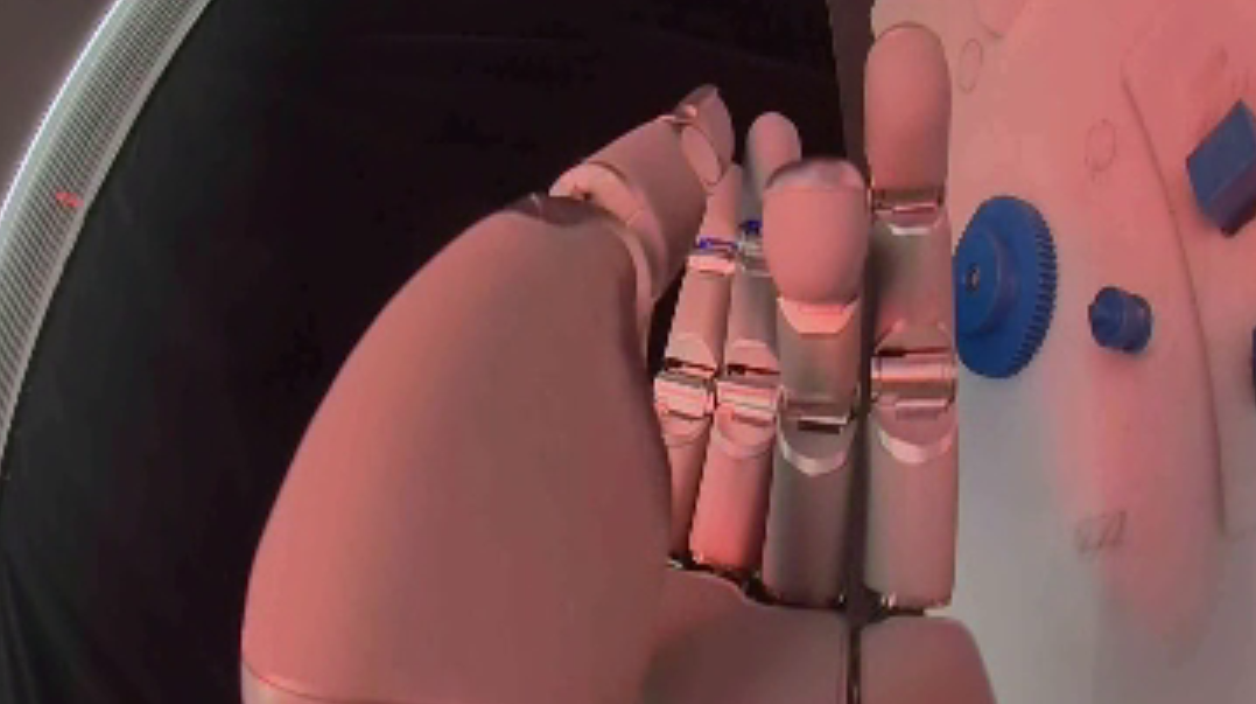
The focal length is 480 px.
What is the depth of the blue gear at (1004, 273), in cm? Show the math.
Actual size ≈ 5.7 cm
Edge pixels: (1004, 197), (1004, 376)
Apparent size = 376 - 197 = 179 px
Distance = focal length × actual size / apparent size = 480 × 5.7 / 179 = 15.3 cm
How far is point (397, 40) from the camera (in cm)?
92.1
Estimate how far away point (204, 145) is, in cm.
88.9
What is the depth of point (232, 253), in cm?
77.8
